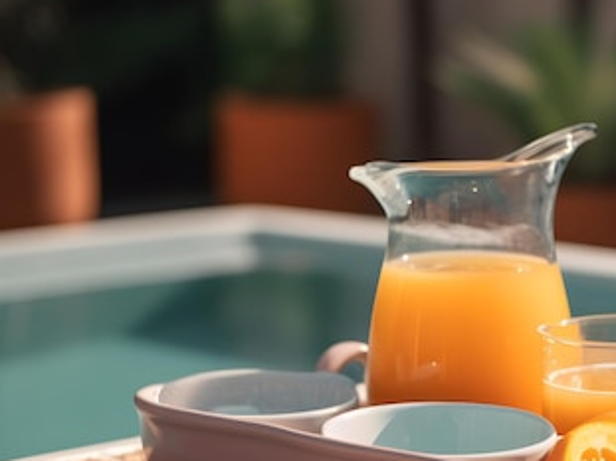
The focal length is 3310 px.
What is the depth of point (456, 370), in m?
1.581
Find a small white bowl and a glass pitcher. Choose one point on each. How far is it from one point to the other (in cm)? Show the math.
Small white bowl: at (450, 432), depth ≈ 152.9 cm
Glass pitcher: at (466, 276), depth ≈ 158.4 cm
Gap in the image plane ≈ 7.4 cm
Depth gap = 158.4 − 152.9 = 5.5 cm
Straight-line distance = √(gap in the image plane² + depth gap²) = √(7.4² + 5.5²) = 9.2 cm
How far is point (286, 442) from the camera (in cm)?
149.0
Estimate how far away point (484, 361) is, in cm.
158.5
